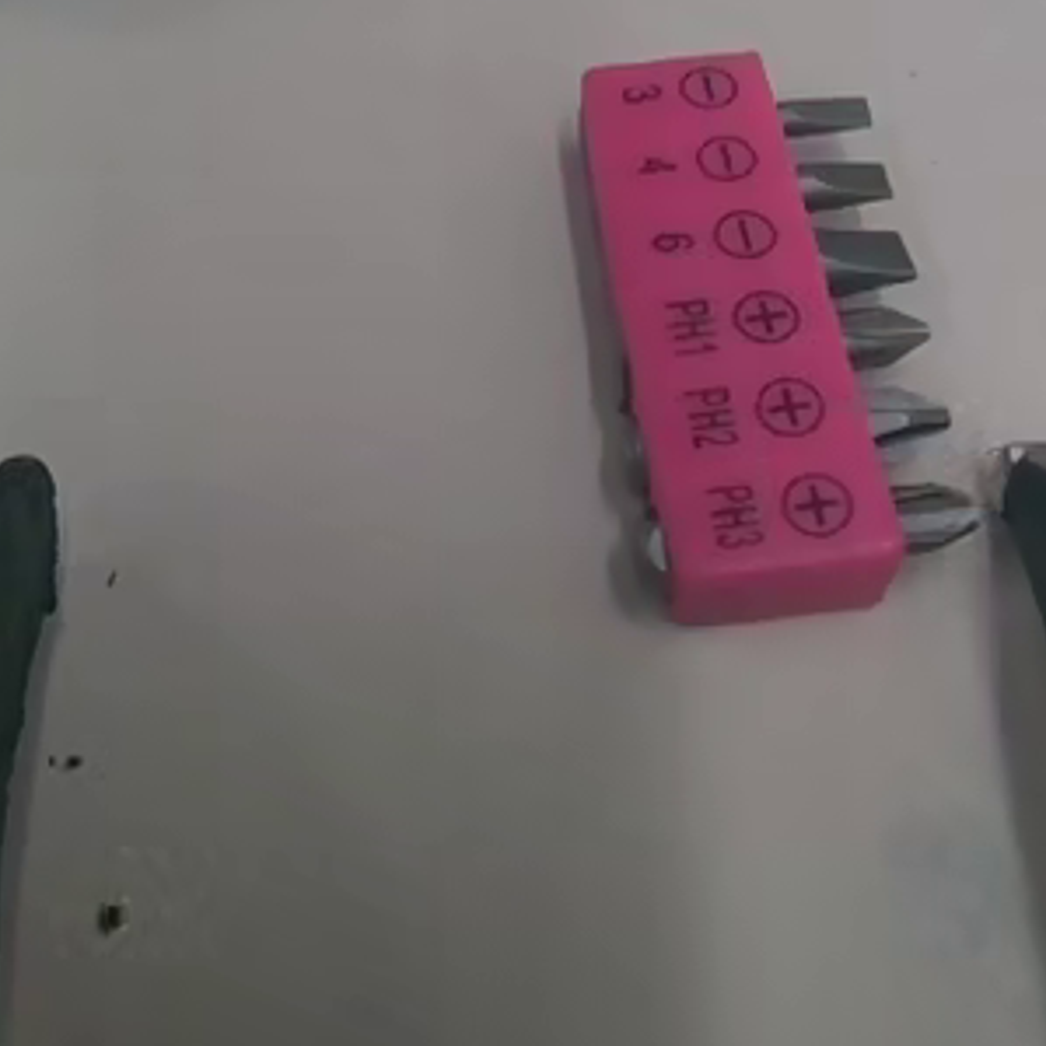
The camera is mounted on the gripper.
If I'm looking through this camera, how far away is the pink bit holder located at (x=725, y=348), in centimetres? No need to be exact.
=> 10
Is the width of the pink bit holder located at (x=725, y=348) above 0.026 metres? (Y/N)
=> N
